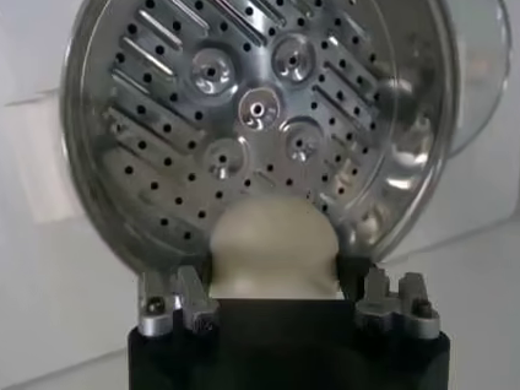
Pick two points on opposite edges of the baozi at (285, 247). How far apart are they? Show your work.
True size ≈ 7.4 cm
Edges: (210, 247), (337, 247)
Apparent size = 337 - 210 = 127 px
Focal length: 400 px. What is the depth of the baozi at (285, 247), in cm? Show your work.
Distance from the camera = focal length · true size / apparent size = 400 · 7.4 / 127 = 23.3 cm
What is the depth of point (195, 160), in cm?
33.6
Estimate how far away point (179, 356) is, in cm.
13.1
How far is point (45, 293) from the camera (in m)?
0.464
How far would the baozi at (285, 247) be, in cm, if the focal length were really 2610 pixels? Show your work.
Distance from the camera = focal length · true size / apparent size = 2610 · 7.4 / 127 = 152.1 cm
